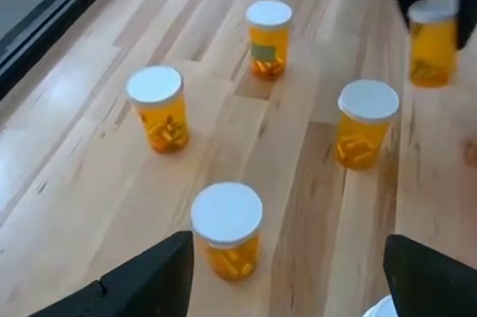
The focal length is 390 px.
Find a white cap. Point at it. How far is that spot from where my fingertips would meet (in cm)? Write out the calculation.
Where the fingertips would meet: pixel (296, 254), depth: about 11.0 cm
White cap: pixel (226, 209), depth: about 24.2 cm
Forward = object depth - fingertip depth = 24.2 - 11.0 = 13.2 cm
Right of the fingertips: about -3.1 cm
Down from the fingertips: about -0.5 cm
Straight-line distance = sqrt(forward^2 + right^2 + down^2) = sqrt(13.2^2 + (-3.1)^2 + (-0.5)^2) = 13.6 cm
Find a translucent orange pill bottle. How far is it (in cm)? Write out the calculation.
Location: (269, 13)
Opposite edges: (262, 77), (270, 0)
Apparent span = sqrt((270 - 262)^2 + (77 - 0)^2) = 77 px
Real span: about 7.6 cm
Depth = focal length * real span / apparent span = 390 * 7.6 / 77 = 38.5 cm
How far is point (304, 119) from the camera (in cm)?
38.0
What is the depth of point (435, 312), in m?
0.082
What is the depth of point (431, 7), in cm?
31.1
